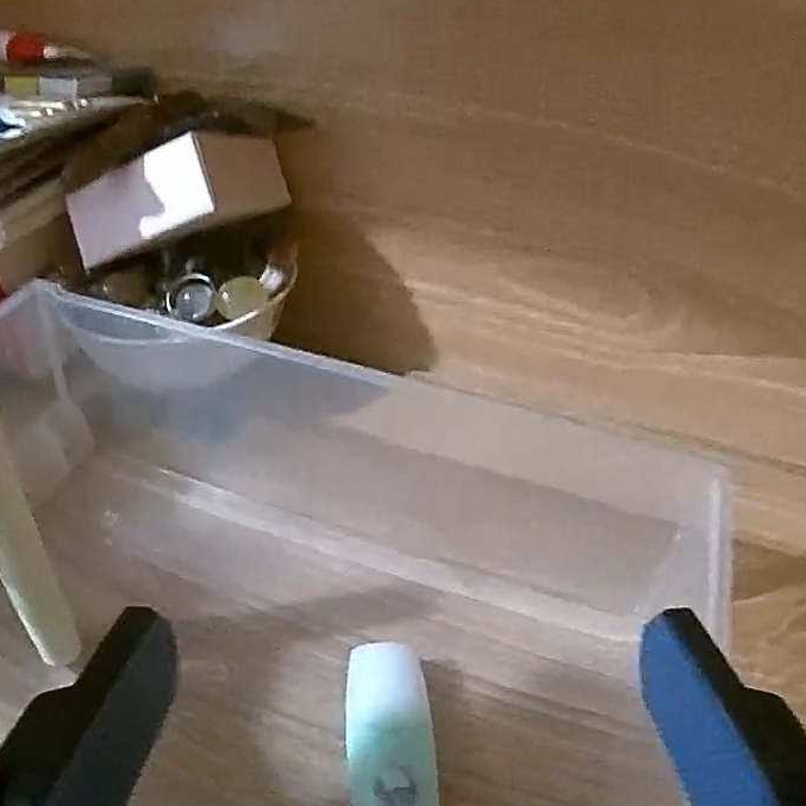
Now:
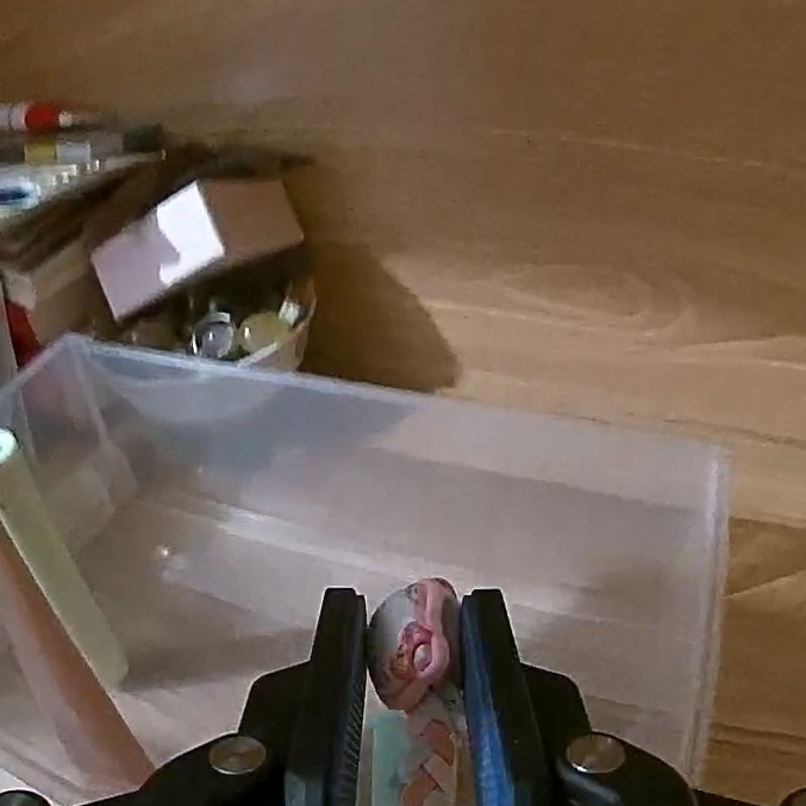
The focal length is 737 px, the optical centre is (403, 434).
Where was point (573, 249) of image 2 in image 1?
[572, 245]
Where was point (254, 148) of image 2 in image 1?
[251, 103]
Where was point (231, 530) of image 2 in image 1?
[193, 503]
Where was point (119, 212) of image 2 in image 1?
[102, 155]
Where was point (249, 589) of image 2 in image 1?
[212, 568]
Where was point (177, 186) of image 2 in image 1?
[169, 134]
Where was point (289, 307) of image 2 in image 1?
[271, 274]
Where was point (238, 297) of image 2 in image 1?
[216, 257]
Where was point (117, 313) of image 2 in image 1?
[87, 263]
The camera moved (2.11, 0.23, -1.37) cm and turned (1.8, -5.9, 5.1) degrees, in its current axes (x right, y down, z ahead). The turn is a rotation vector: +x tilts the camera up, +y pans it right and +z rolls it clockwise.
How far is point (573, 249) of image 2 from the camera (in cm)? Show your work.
In image 1: (572, 245)
Lens distortion: small
Corrected for the turn = (572, 245) rotated by (-1.8, 5.9, -5.1) degrees = (635, 247)
Parallax in x = 635 - 573 = 62 px
Pixels from centre = 635 - 403 = 232 px
Depth = (focal length * move right - pixels from centre * move ahead) / parallax = (737 * 2.11 - 232 * (-1.37)) / 62 = (1555.07 - (-317.84)) / 62 = 1872.91 / 62 = 30.2 cm
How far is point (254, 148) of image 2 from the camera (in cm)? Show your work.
In image 1: (251, 103)
Lens distortion: too large to triangulate
Depth ~ 33.6 cm
